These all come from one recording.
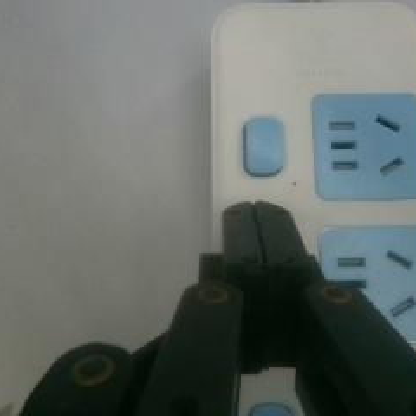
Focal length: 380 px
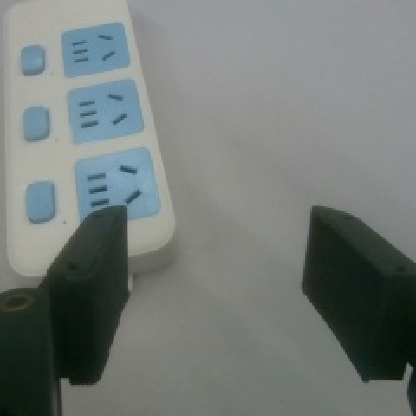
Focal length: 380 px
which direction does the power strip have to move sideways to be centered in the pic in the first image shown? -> left
